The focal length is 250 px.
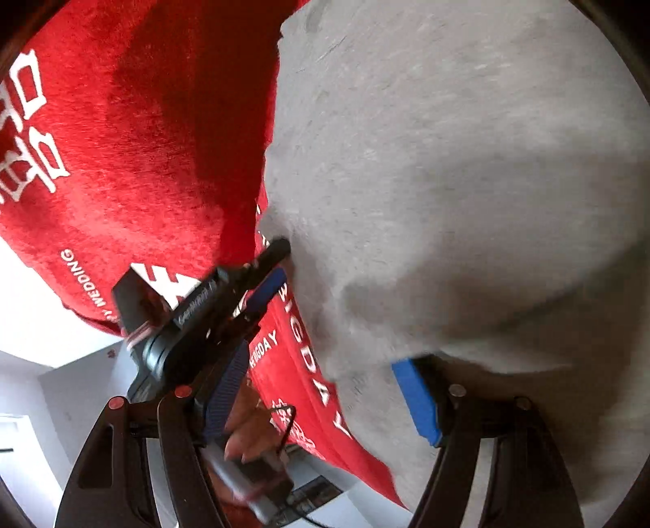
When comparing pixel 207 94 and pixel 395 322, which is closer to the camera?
pixel 395 322

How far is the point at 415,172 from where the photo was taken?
80mm

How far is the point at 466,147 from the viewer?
0.191 ft

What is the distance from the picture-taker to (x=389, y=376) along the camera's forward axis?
12.1cm

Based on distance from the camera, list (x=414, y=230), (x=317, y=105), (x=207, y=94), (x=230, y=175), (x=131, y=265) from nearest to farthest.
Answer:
(x=414, y=230) < (x=317, y=105) < (x=207, y=94) < (x=230, y=175) < (x=131, y=265)

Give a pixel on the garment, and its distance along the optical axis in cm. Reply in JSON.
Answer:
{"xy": [467, 163], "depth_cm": 6.0}

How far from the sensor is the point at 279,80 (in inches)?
5.64

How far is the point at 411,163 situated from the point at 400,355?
80mm

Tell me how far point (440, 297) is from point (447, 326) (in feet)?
0.036

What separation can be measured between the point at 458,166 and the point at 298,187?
11.0 centimetres

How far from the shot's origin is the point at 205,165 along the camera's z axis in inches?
8.30

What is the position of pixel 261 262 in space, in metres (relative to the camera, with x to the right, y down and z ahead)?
(-0.043, -0.010, 0.178)

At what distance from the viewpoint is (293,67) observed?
121mm

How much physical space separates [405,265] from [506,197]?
0.050 m

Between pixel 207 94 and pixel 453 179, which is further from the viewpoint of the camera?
pixel 207 94

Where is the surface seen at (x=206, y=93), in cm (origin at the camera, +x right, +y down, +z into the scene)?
(-8.9, -14.4, 14.4)

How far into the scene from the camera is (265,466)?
0.138 meters

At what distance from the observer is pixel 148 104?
0.404 ft
